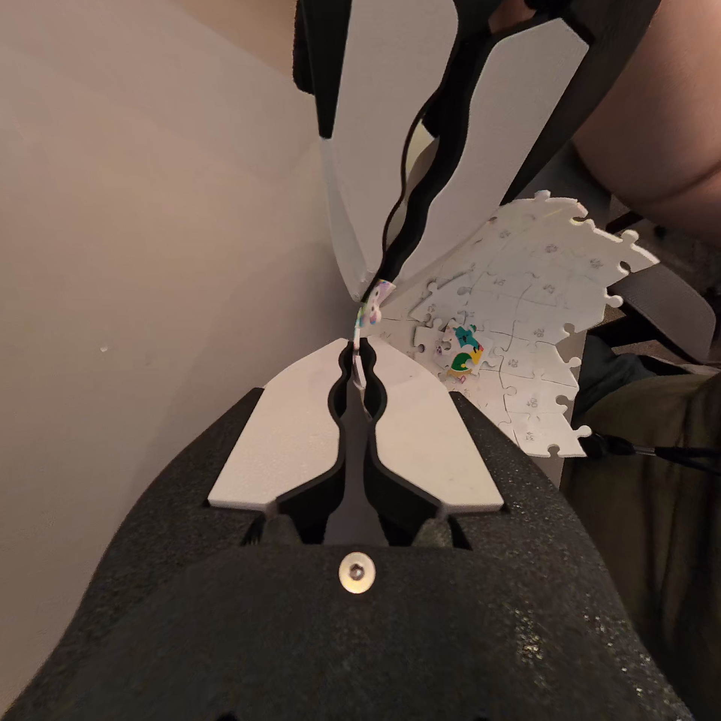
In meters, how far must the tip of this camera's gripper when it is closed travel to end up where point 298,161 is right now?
0.129

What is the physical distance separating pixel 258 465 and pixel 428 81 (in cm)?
10.6

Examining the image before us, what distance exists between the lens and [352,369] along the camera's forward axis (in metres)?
0.124

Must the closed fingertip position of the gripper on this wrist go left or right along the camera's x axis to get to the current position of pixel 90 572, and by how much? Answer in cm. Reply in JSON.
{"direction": "left", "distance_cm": 12.3}

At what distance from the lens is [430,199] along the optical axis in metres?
0.097

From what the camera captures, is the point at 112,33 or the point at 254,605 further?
the point at 112,33

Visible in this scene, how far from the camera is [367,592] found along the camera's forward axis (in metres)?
0.047

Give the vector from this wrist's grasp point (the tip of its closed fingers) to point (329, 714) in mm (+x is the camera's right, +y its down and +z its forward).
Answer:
(-3, 51, -107)

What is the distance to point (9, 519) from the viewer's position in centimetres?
13.4

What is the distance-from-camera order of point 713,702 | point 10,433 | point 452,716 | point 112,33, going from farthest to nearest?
point 713,702 > point 112,33 > point 10,433 > point 452,716

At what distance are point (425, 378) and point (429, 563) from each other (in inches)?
2.32

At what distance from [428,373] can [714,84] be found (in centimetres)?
27.4

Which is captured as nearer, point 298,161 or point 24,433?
point 24,433

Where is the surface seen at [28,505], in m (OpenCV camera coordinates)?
(-0.150, 0.065, 0.136)

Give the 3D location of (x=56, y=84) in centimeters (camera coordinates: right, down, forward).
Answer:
(-15.8, -14.4, 15.7)

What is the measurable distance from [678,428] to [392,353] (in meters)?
0.339

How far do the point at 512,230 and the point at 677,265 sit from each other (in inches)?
71.31

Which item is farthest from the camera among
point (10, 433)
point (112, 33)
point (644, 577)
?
point (644, 577)

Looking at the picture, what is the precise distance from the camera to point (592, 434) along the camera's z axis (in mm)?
299

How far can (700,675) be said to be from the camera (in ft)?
0.707

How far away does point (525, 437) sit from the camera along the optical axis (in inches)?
6.37

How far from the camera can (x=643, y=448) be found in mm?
269

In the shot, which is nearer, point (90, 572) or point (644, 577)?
point (90, 572)

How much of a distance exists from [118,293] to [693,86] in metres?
0.358

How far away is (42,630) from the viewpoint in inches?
5.24

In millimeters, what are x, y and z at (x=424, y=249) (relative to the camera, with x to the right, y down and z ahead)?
(22, -39, 106)

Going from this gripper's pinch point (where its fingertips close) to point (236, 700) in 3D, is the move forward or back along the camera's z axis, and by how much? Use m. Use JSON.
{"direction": "back", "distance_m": 0.107}
